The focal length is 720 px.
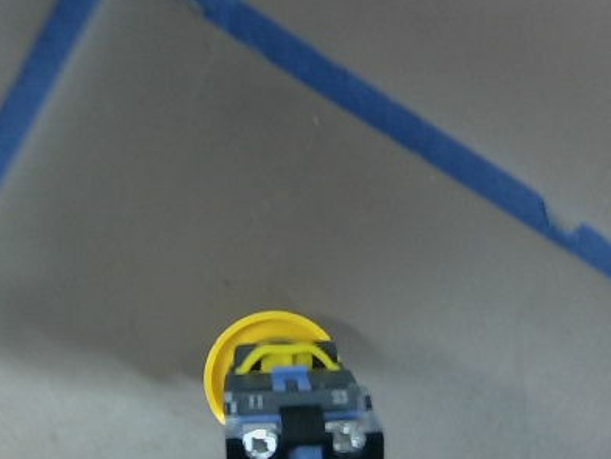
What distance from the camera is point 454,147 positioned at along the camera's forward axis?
220mm

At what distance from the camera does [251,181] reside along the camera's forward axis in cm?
21.0

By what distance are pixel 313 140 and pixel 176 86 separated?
42 millimetres

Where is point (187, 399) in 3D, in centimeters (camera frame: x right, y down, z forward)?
(-3.6, 5.1, 21.5)

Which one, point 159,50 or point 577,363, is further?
point 577,363

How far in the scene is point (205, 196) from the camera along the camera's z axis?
0.209 metres

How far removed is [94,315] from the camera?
0.680ft

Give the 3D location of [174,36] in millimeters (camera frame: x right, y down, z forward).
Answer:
(-37, -54, 202)

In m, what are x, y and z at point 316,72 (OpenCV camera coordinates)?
(0.003, -0.045, 0.210)

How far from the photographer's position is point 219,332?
0.214 meters

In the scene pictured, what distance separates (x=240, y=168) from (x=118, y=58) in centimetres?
4.6

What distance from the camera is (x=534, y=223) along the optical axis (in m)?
0.227

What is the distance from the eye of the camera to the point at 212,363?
0.648ft

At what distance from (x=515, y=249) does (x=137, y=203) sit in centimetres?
11.5

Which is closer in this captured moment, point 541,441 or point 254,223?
point 254,223

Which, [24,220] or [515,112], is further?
[515,112]

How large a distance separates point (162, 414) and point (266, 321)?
0.048 metres

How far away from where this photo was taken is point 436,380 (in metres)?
0.228

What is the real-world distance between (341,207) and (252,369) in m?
0.066

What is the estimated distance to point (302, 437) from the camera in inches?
5.33

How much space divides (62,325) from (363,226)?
94 millimetres
